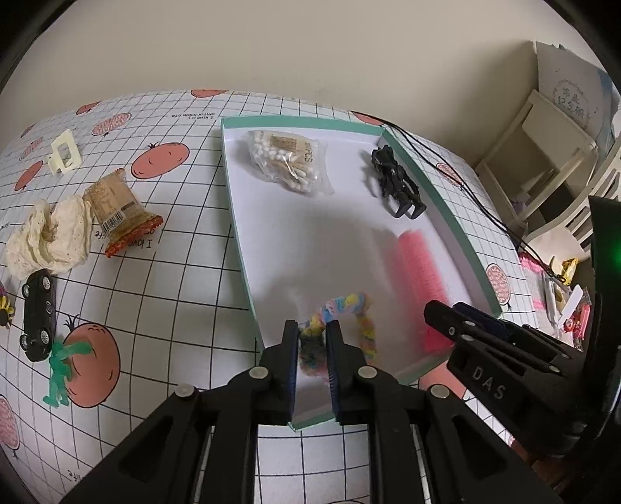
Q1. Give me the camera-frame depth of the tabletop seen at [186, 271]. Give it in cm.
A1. 15.8

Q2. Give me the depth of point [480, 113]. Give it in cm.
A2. 35.4

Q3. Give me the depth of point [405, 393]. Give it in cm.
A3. 6.8

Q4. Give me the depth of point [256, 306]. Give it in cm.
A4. 15.9

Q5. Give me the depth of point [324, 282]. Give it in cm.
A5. 18.0

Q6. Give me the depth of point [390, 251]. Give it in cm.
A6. 21.3

